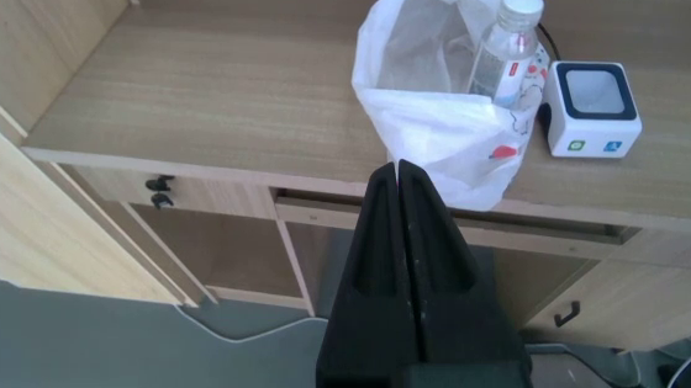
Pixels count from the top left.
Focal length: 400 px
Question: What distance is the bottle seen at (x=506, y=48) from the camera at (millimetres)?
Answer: approximately 392 mm

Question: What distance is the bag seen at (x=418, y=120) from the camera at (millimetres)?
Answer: approximately 426 mm

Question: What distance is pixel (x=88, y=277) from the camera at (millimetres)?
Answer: approximately 913 mm

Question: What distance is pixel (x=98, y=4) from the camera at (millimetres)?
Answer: approximately 629 mm

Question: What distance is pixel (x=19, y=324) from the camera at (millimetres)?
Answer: approximately 1090 mm

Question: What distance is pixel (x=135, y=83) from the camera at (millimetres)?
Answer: approximately 591 mm

